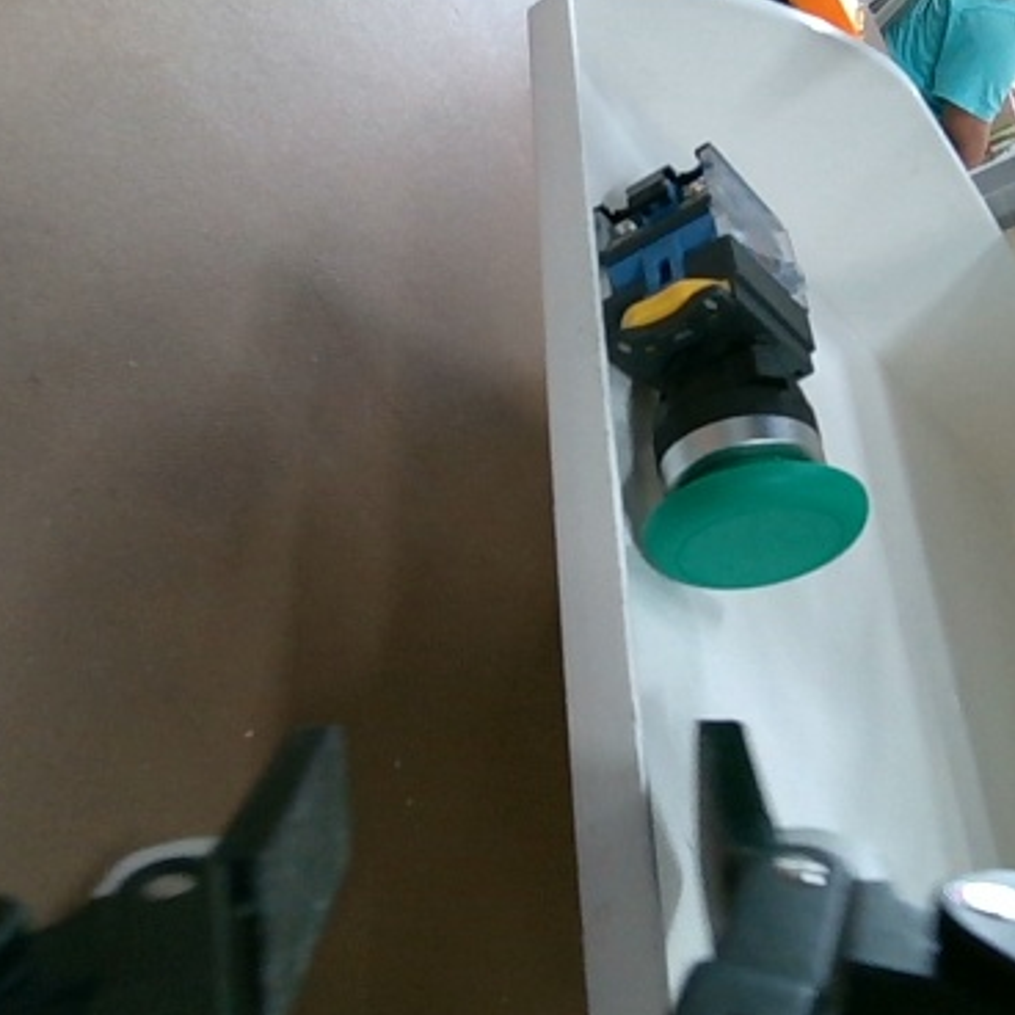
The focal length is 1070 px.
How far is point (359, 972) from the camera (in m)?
0.20
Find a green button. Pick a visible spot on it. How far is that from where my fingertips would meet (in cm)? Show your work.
Where the fingertips would meet: at (520, 777), depth ~ 16.4 cm
Green button: at (765, 519), depth ~ 17.8 cm
Ahead = object depth - fingertip depth = 17.8 - 16.4 = 1.4 cm
Right of the fingertips ~ 4.0 cm
Down from the fingertips ~ -3.8 cm
Distance = sqrt(ahead**2 + right**2 + down**2) = sqrt(1.4**2 + 4.0**2 + (-3.8)**2) = 5.7 cm
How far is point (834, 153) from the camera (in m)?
0.29
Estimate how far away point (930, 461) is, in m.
0.33
